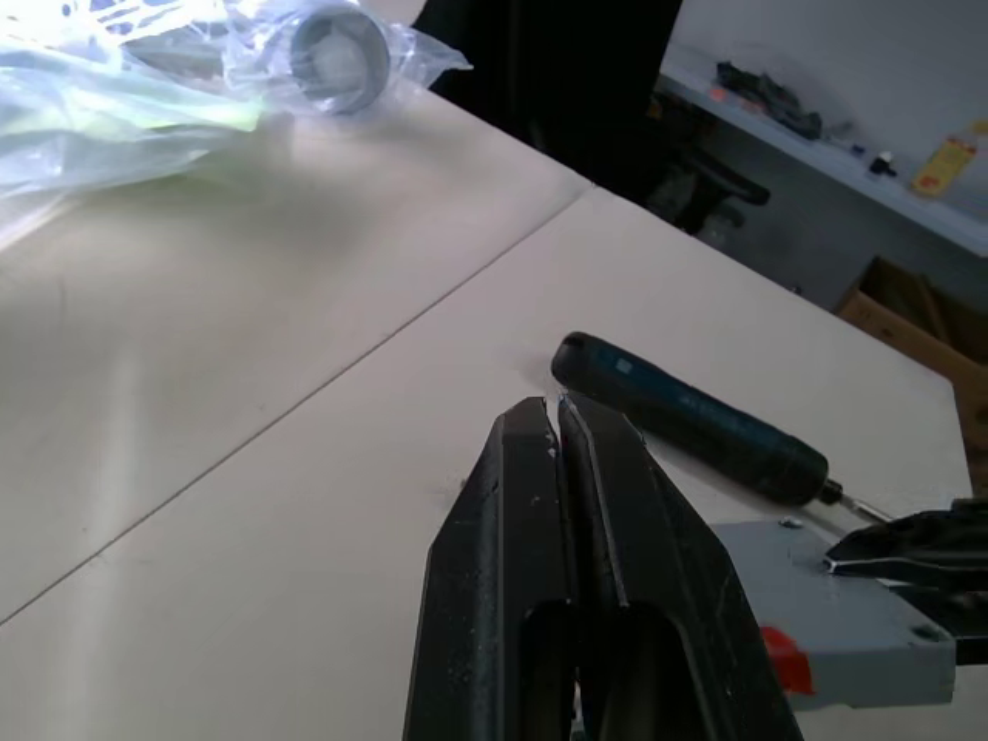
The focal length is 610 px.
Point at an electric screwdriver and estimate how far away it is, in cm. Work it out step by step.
Position in the image: (735, 443)
Edges: (707, 464), (736, 409)
Size in pixels = sqrt((736 - 707)**2 + (464 - 409)**2) = 62 px
True size ~ 3.7 cm
Depth = focal length * true size / size in pixels = 610 * 3.7 / 62 = 36.4 cm
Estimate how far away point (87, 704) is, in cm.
19.2
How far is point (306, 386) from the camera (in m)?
0.316
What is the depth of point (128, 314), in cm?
31.0
